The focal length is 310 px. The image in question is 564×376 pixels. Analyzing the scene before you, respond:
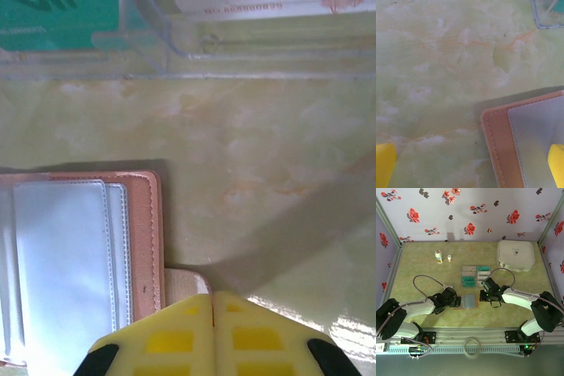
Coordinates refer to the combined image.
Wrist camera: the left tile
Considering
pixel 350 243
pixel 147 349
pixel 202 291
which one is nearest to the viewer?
pixel 147 349

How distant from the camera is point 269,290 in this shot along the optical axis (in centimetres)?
11.4

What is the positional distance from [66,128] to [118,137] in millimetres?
30

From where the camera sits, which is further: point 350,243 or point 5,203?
point 5,203

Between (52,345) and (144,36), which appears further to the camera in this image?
(52,345)

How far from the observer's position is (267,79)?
0.357 ft

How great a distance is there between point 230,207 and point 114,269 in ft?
0.190

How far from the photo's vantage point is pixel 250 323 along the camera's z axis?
7.0cm

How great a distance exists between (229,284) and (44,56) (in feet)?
0.449

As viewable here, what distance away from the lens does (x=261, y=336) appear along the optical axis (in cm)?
7.0

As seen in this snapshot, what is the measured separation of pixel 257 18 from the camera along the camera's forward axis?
0.352 feet

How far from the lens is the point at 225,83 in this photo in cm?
11.5

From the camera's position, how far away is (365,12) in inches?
3.68

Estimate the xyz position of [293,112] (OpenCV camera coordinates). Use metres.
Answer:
(0.038, -0.027, 0.106)

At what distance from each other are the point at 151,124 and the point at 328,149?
0.071 meters

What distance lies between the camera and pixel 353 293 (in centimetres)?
10.2

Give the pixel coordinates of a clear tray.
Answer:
(267, 62)

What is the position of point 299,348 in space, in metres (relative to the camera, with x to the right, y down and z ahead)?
(0.022, 0.032, 0.059)
